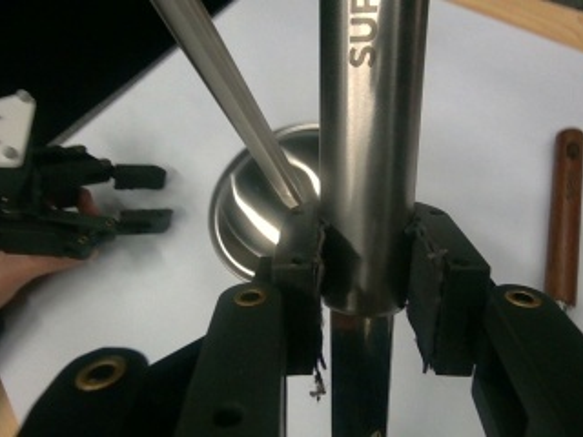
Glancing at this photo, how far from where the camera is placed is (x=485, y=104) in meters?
0.301

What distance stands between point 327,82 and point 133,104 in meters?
0.392

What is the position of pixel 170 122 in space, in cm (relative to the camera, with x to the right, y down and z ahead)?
(-11.7, -9.4, 39.7)

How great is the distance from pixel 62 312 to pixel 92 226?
95 mm

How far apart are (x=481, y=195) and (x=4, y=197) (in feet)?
1.039

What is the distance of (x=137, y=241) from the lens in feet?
1.129

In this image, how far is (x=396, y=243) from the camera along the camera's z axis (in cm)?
9.1

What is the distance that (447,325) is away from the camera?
7.5cm

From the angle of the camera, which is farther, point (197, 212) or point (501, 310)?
point (197, 212)

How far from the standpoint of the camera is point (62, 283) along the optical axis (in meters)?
0.348

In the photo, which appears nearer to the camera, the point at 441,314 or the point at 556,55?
the point at 441,314

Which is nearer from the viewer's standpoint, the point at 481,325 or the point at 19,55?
the point at 481,325

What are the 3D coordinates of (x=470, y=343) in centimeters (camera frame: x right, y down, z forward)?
(3.6, 2.5, 7.5)

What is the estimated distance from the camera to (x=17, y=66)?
1082mm

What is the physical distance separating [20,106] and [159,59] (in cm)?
118.0

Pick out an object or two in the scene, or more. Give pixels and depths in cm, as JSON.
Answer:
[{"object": "ladle handle", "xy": [367, 119], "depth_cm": 8.3}]

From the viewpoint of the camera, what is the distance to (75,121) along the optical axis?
126.2 centimetres

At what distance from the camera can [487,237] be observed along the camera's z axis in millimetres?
255
